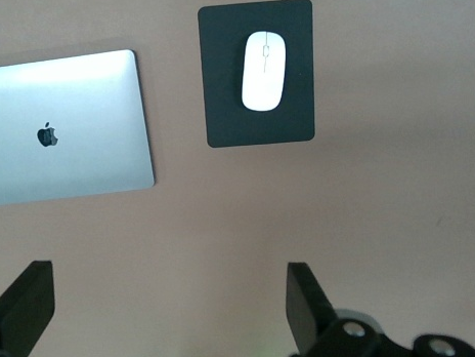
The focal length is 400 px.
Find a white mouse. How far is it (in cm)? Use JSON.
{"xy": [265, 53], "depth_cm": 55.8}
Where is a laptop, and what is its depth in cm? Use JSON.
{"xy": [51, 128], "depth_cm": 60.3}
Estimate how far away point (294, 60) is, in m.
0.584
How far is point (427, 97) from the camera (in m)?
0.594
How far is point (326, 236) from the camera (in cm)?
64.4
